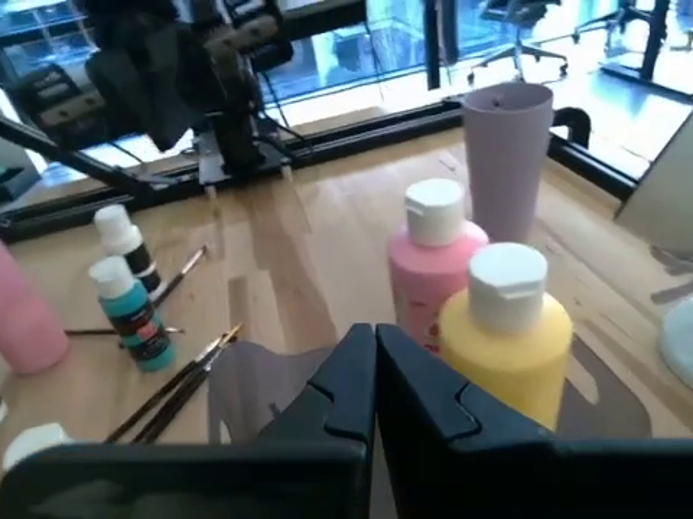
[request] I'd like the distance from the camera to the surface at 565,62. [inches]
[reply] 138.1 inches
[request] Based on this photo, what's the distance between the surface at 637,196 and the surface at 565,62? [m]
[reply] 3.849 metres
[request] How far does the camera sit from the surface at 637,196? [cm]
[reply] 25.6 centimetres
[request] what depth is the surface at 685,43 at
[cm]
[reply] 334.2 centimetres
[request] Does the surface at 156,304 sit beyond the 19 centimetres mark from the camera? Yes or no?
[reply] yes
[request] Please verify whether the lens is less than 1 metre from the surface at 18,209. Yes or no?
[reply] yes
